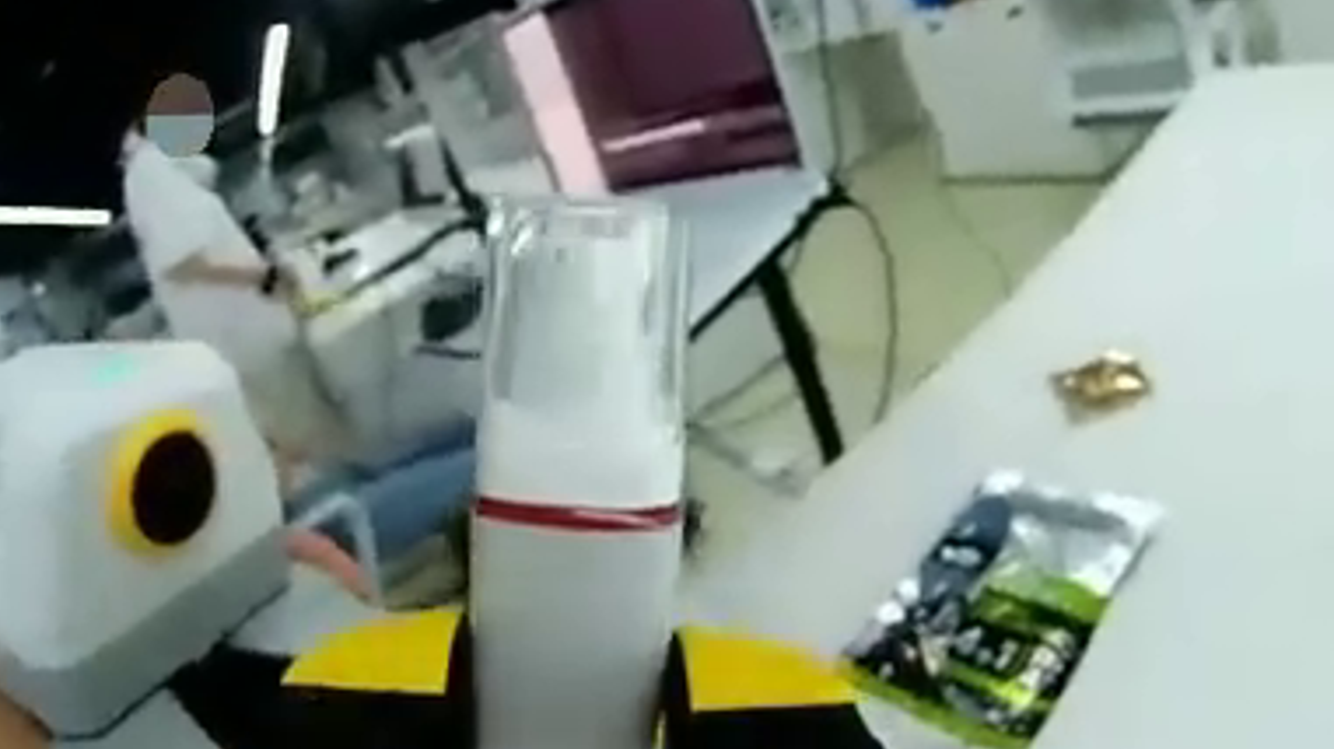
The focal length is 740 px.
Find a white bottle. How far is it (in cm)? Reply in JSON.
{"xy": [582, 456], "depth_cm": 10.1}
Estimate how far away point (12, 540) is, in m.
0.091
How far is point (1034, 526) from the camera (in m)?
0.324
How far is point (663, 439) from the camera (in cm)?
10.3
